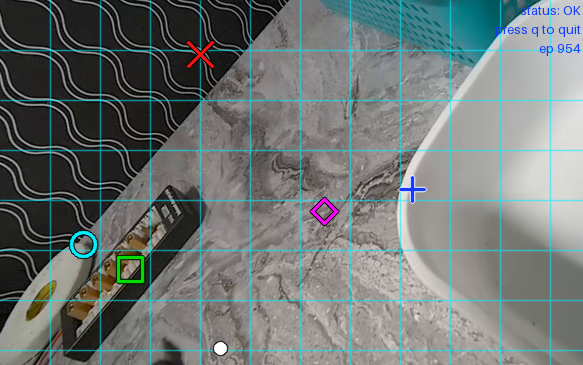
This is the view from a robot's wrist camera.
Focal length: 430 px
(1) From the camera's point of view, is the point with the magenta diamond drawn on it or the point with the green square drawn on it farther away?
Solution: the point with the green square drawn on it
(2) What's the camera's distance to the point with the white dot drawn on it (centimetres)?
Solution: 32.9 centimetres
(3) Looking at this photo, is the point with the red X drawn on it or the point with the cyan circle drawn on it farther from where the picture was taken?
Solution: the point with the red X drawn on it
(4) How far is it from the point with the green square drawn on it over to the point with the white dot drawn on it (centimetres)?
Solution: 14.6 centimetres
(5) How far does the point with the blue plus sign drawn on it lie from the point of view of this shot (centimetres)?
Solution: 19.4 centimetres
